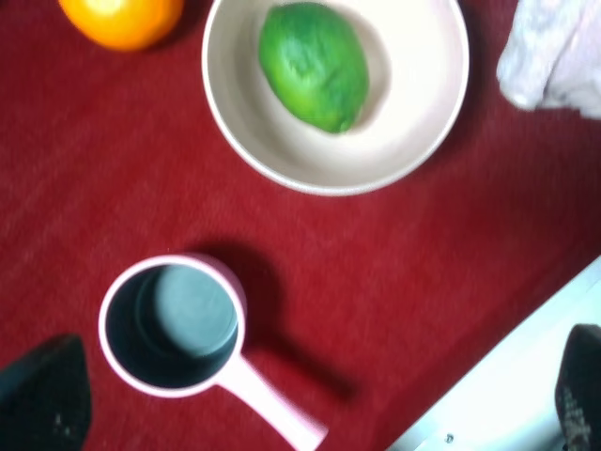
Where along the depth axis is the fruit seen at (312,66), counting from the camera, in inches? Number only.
13.0

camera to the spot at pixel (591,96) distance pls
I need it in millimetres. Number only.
324

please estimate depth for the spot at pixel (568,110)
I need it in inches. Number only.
15.5

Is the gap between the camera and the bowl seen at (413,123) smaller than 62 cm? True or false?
true

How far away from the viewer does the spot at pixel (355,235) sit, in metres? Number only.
0.401

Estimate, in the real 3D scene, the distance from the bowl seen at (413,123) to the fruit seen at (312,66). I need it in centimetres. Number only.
8.2

